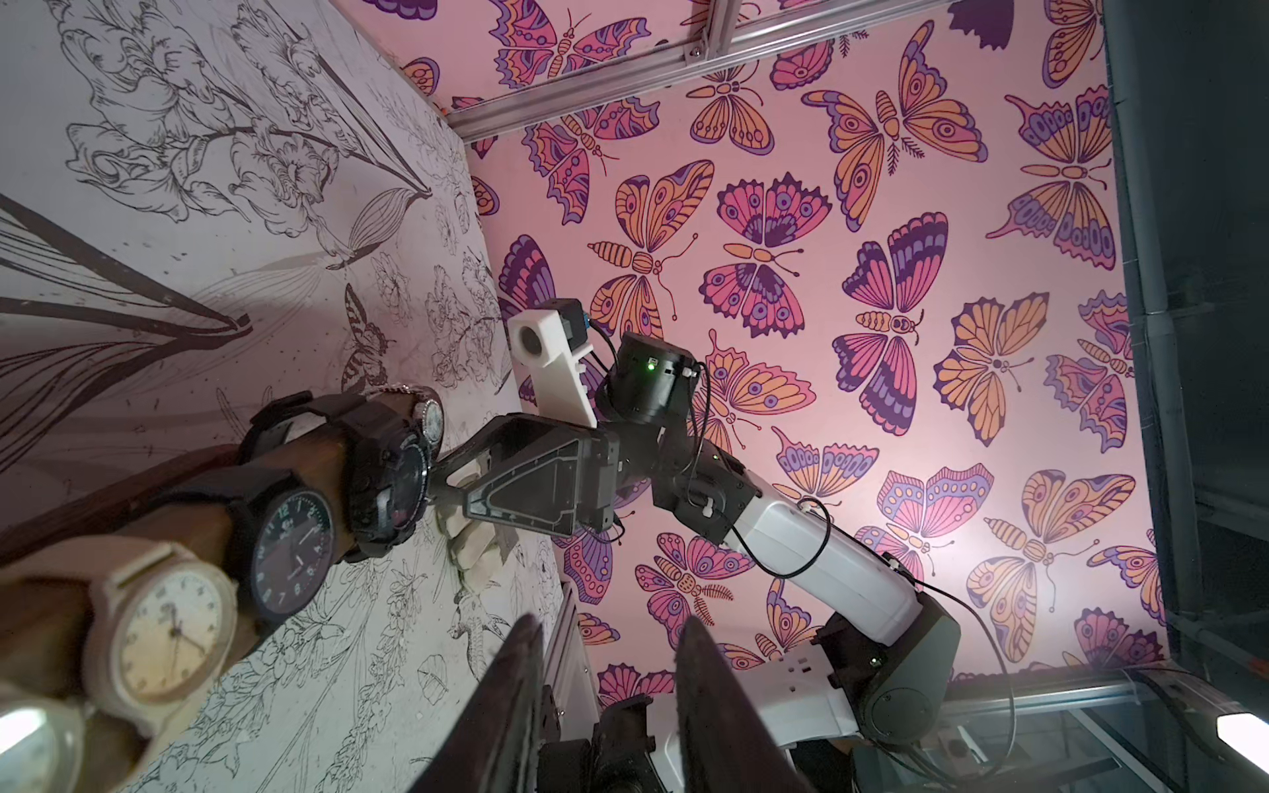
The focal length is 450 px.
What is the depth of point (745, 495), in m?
0.375
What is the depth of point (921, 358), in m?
0.679
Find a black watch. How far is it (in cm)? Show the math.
Pixel: (279, 554)
Edge pixels: (217, 468), (314, 595)
Apparent size = √((314 - 217)² + (595 - 468)²) = 160 px
True size ≈ 5.2 cm
Depth = focal length × true size / apparent size = 450 × 5.2 / 160 = 14.6 cm
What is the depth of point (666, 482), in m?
0.369
